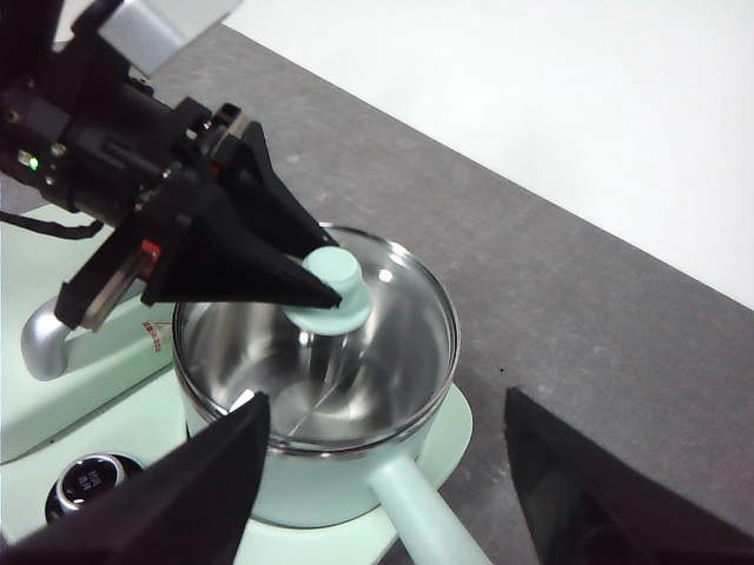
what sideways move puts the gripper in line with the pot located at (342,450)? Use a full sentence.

Measured sideways from the fingers, the position of the pot located at (342,450) is 21 mm left.

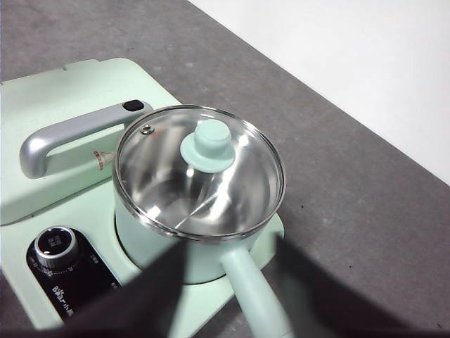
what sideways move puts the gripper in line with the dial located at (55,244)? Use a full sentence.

Measured sideways from the fingers, the position of the dial located at (55,244) is 155 mm left.

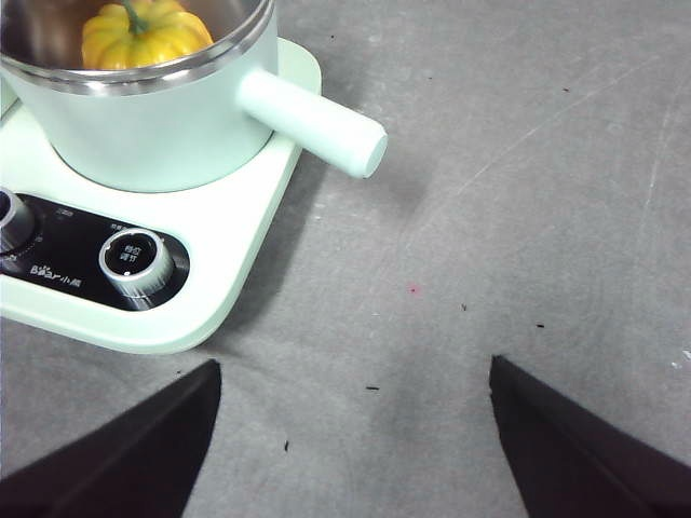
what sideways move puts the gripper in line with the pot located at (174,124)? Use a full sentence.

Measured sideways from the fingers, the position of the pot located at (174,124) is 96 mm left.

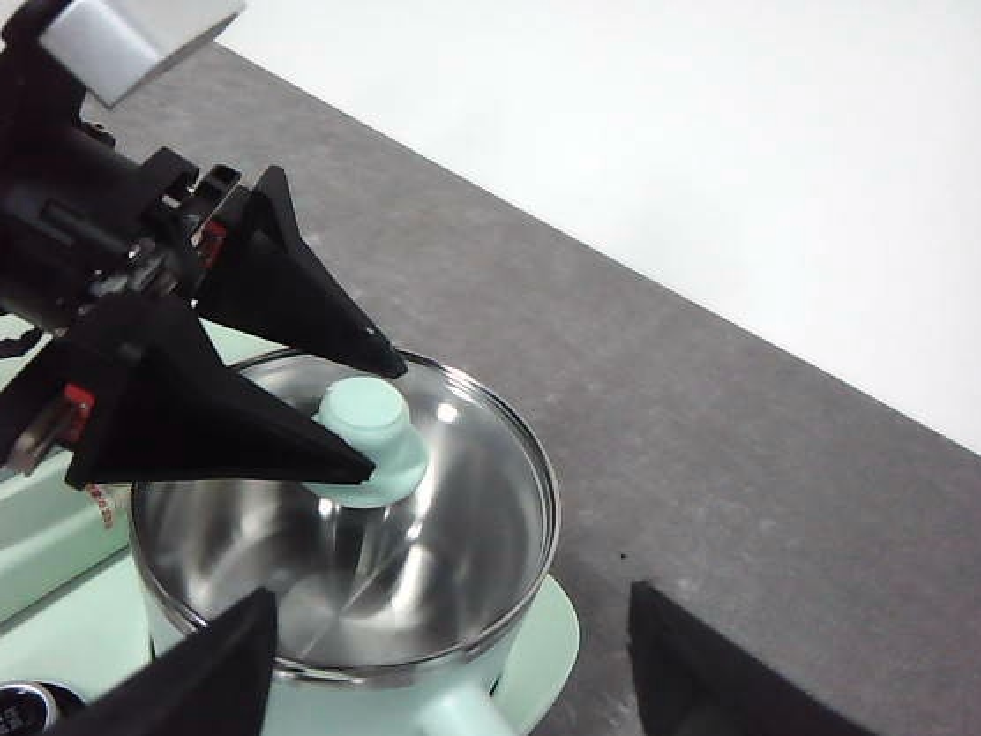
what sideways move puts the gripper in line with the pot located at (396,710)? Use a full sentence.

Measured sideways from the fingers, the position of the pot located at (396,710) is 19 mm left.

